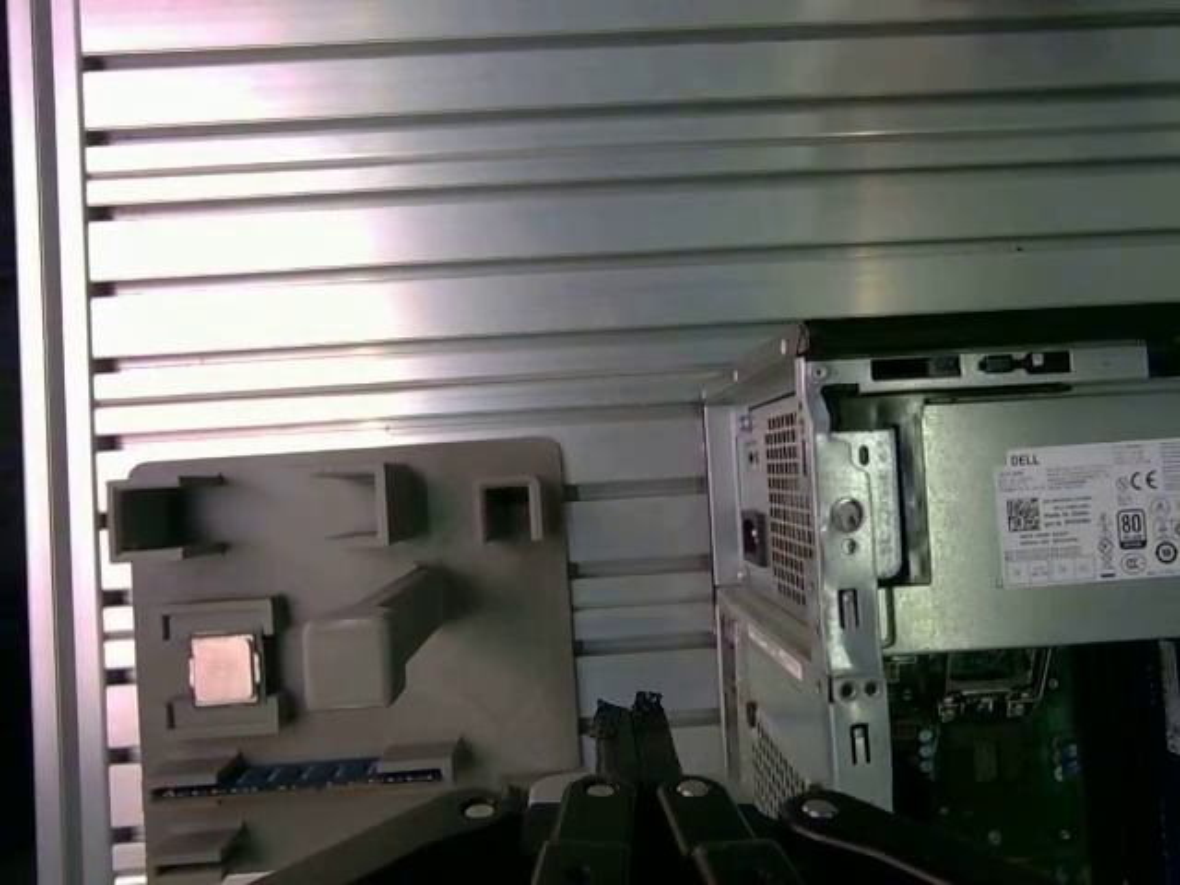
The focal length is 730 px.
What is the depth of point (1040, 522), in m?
0.22
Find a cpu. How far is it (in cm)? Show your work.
Location: (224, 670)
Edges: (190, 670), (260, 670)
Span in pixels = 260 − 190 = 70 px
Physical span ≈ 3.4 cm
Depth = focal length × physical span / span in pixels = 730 × 3.4 / 70 = 35.5 cm
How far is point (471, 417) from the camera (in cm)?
37.8
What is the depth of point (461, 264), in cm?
38.1
